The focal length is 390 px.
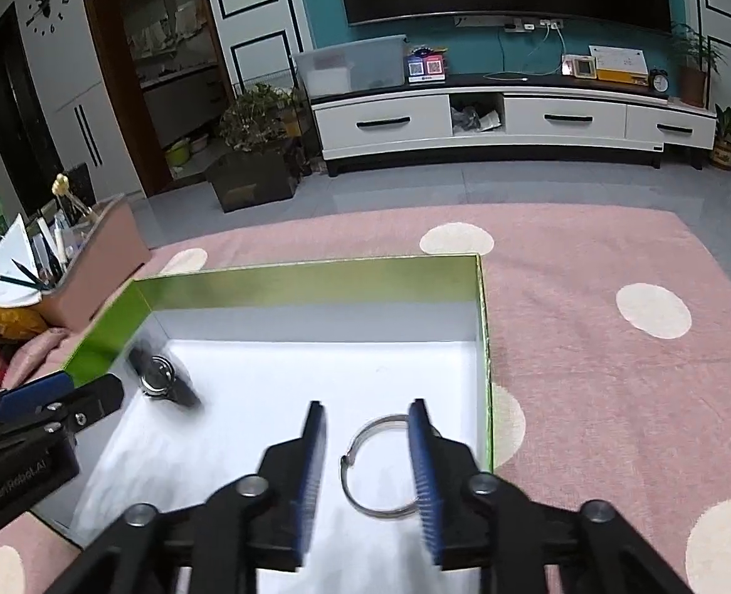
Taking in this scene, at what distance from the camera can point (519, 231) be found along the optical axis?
14.42 inches

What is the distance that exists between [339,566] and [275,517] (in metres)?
0.127

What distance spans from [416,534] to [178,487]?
15.3cm

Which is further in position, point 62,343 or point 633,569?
point 62,343

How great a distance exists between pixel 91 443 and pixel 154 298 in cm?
13.3

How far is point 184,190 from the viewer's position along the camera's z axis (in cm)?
227.6

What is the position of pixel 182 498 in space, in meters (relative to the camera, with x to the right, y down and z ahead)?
(-0.117, 0.126, 0.200)

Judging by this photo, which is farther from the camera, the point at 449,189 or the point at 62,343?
the point at 449,189

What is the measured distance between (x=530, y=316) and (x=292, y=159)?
1.629 meters

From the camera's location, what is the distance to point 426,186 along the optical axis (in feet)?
5.072

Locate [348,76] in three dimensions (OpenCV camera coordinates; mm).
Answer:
(-77, -973, 1504)

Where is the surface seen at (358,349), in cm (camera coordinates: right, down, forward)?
(-0.5, 3.7, 27.8)

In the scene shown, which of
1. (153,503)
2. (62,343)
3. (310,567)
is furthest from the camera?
(62,343)

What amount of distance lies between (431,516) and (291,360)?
8.57 inches

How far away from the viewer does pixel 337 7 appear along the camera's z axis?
59.76 inches

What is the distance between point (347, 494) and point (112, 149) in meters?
2.891

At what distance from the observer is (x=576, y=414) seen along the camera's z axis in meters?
0.202

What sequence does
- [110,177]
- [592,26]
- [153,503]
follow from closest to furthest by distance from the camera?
[153,503]
[592,26]
[110,177]

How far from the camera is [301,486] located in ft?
0.261

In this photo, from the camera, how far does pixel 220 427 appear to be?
242mm

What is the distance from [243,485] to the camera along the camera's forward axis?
0.246 feet

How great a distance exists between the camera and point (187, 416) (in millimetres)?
254

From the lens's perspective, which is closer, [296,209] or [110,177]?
[296,209]
